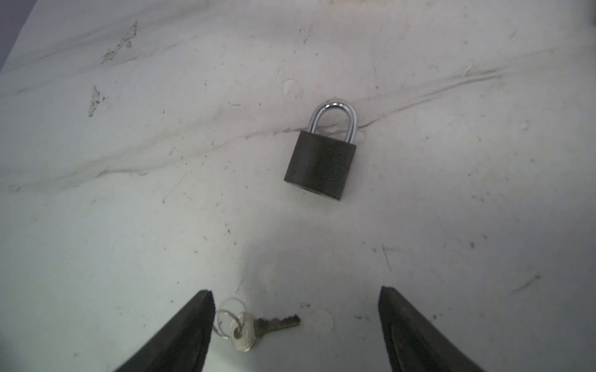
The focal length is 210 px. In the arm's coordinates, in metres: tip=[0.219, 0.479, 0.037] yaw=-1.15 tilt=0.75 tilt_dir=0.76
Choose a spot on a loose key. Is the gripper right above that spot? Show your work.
Loose key: at (258, 327)
Where the gripper would land: (301, 289)
Gap right in the image ≈ -0.024 m
Gap up in the image ≈ -0.019 m
Image right, in the arm's axes = (cos(yaw), sin(yaw)) = (cos(-1.15), sin(-1.15)) = (0.408, -0.913)
Image up, in the arm's axes = (-sin(yaw), cos(yaw)) = (0.913, 0.408)
Move = gap right × image right + gap up × image up = -0.024 × (0.408, -0.913) + (-0.019) × (0.913, 0.408) = (-0.027, 0.014) m
Target = tip + move = (0.219, 0.479) + (-0.027, 0.014) = (0.192, 0.493) m
Length of the move = √((-0.027)² + 0.014²) = 0.030 m
Lined up (within 0.02 m)? 0.030 ≥ 0.02, so no
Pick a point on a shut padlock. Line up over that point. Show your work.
Shut padlock: at (322, 161)
Where the gripper would land: (301, 289)
Gap right in the image ≈ 0.014 m
Gap up in the image ≈ 0.061 m
Image right, in the arm's axes = (cos(yaw), sin(yaw)) = (cos(-1.15), sin(-1.15)) = (0.408, -0.913)
Image up, in the arm's axes = (-sin(yaw), cos(yaw)) = (0.913, 0.408)
Move = gap right × image right + gap up × image up = 0.014 × (0.408, -0.913) + 0.061 × (0.913, 0.408) = (0.061, 0.012) m
Target = tip + move = (0.219, 0.479) + (0.061, 0.012) = (0.280, 0.491) m
Length of the move = √(0.061² + 0.012²) = 0.062 m
Lined up to begin with (within 0.02 m)? 0.062 ≥ 0.02, so no
